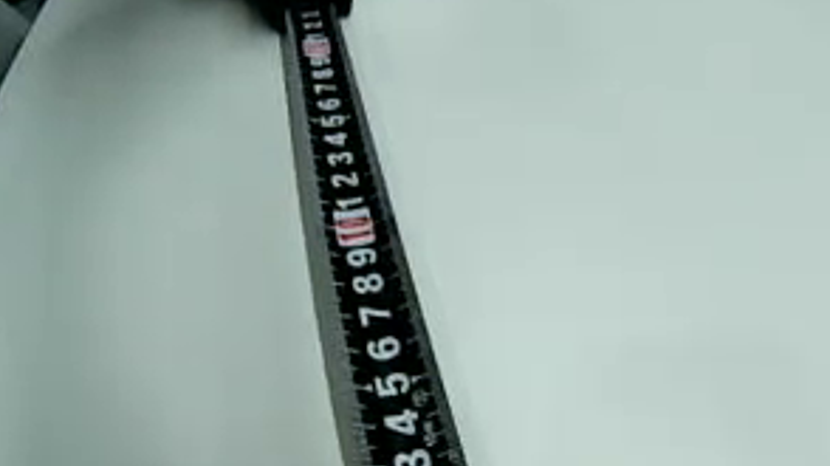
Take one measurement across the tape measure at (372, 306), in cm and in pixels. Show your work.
True size ≈ 2.7 cm
Edge pixels: (319, 322), (413, 294)
Size in pixels = √((413 - 319)² + (322 - 294)²) = 98 px
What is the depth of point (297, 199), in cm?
19.1
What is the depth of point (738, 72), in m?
0.23
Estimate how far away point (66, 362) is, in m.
0.16
